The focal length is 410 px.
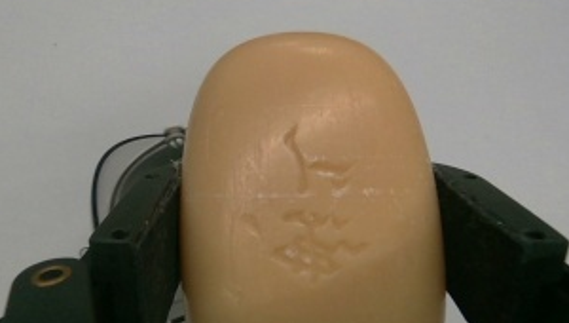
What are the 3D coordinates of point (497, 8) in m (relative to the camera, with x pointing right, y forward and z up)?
(0.161, 0.322, 0.116)

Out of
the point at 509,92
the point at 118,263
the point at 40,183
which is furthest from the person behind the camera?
the point at 509,92

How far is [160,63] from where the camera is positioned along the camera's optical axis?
0.272m

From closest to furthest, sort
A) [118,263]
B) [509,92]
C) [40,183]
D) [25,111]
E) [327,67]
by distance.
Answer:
[118,263] < [327,67] < [40,183] < [25,111] < [509,92]

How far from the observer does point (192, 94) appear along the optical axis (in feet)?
0.858

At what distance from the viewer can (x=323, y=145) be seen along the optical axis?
80 mm

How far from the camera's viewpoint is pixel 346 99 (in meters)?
0.084

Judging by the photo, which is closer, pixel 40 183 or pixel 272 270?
pixel 272 270

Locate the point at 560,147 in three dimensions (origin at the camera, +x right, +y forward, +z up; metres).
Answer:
(0.170, 0.262, 0.009)

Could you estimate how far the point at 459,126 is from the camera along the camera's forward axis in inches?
10.40

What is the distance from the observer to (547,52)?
302 millimetres

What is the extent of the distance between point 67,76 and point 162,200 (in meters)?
0.225

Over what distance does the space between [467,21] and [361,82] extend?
0.882ft

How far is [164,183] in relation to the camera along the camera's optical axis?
0.085 metres

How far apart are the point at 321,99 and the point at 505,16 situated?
298 mm

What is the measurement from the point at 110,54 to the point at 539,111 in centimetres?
28.5

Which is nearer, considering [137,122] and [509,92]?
[137,122]

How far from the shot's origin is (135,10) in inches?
11.61

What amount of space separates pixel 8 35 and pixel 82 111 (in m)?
0.091

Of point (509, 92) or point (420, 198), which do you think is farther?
point (509, 92)

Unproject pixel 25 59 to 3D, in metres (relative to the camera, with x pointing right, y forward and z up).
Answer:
(-0.173, 0.266, 0.068)

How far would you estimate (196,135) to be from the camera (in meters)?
0.084

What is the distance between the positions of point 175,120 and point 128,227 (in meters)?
0.190
